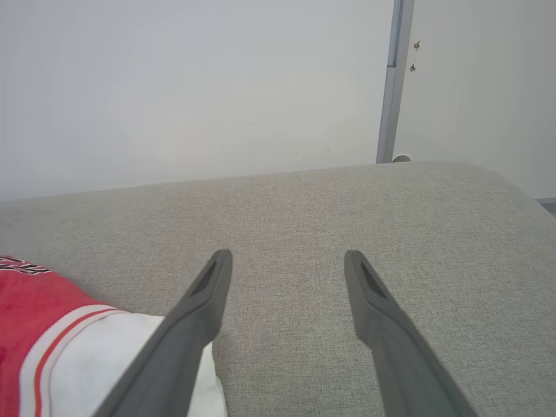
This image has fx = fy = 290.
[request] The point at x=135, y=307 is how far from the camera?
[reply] 248 mm
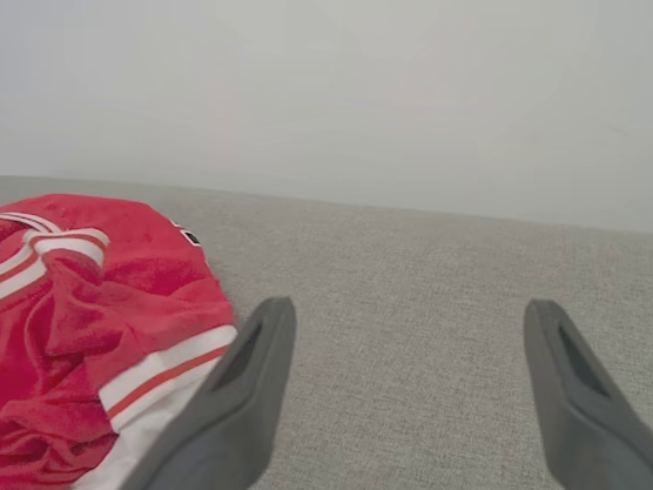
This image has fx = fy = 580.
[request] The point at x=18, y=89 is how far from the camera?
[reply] 737 mm
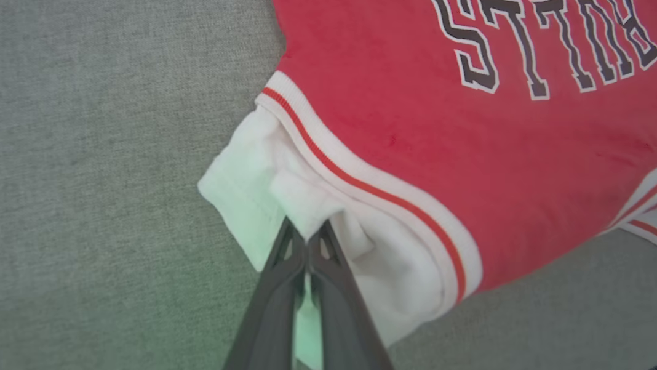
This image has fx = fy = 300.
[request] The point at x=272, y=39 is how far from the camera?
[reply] 141 mm
